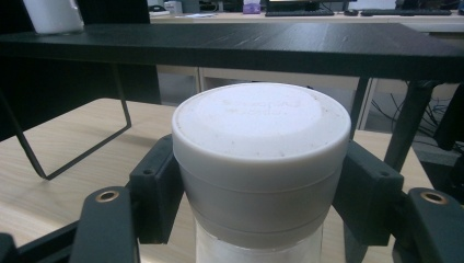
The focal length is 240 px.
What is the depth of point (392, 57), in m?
0.143
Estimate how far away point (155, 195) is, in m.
0.070
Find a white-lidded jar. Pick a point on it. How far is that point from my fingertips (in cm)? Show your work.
Where the fingertips would meet: pixel (250, 145), depth ~ 11.2 cm
White-lidded jar: pixel (262, 164), depth ~ 5.7 cm
Ahead = object depth - fingertip depth = 5.7 - 11.2 = -5.5 cm
Right of the fingertips ~ -0.2 cm
Down from the fingertips ~ 0.1 cm
Total distance = sqrt(ahead**2 + right**2 + down**2) = sqrt((-5.5)**2 + (-0.2)**2 + 0.1**2) = 5.5 cm
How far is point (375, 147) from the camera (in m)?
0.434
